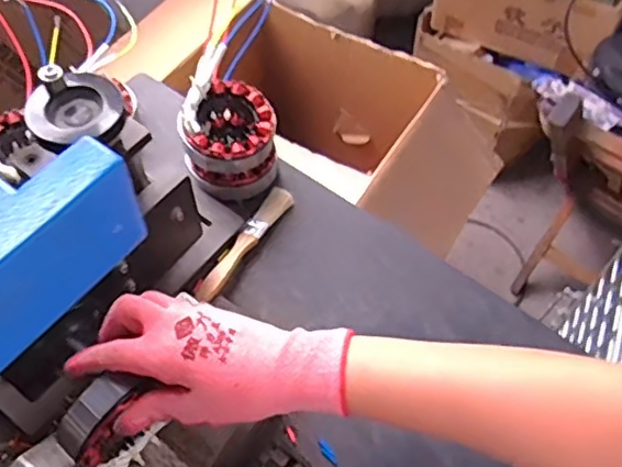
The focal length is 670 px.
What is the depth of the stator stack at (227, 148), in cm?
63.6
